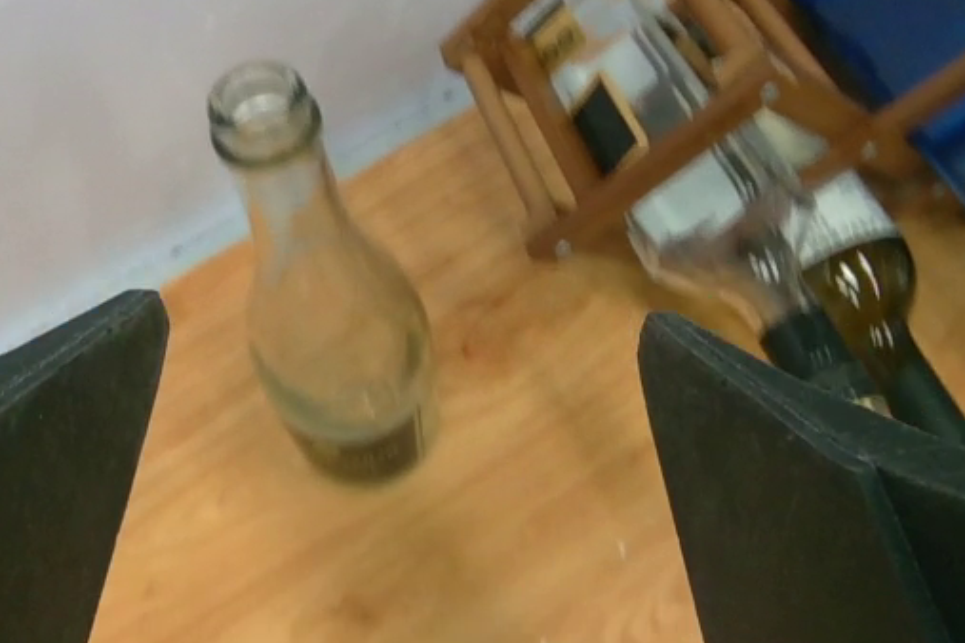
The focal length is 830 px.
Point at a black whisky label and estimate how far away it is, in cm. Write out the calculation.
Pixel: (362, 463)
Edges: (306, 457), (423, 443)
Size in the image = √((423 − 306)² + (457 − 443)²) = 118 px
True size ≈ 5.8 cm
Distance from the camera = focal length × true size / size in the image = 830 × 5.8 / 118 = 40.8 cm
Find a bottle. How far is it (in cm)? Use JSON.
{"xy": [339, 345], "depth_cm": 32.1}
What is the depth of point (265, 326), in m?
0.319
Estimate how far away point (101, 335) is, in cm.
12.2
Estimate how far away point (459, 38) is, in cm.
40.7
